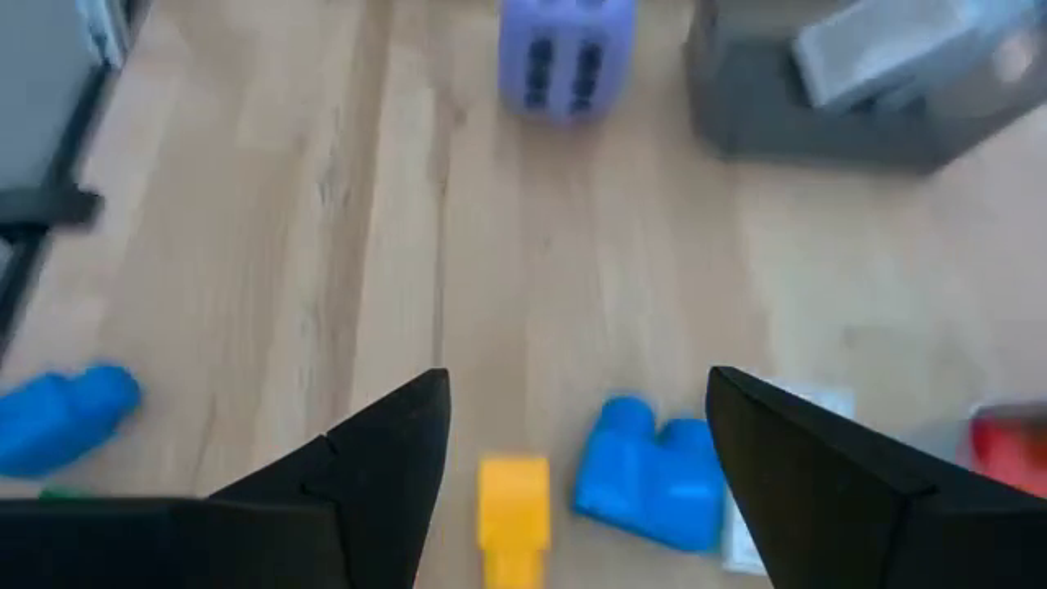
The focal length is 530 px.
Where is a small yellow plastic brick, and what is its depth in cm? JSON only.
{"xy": [514, 475], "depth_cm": 23.6}
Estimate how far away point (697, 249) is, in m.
0.322
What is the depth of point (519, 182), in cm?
33.3
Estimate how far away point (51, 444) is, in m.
0.237
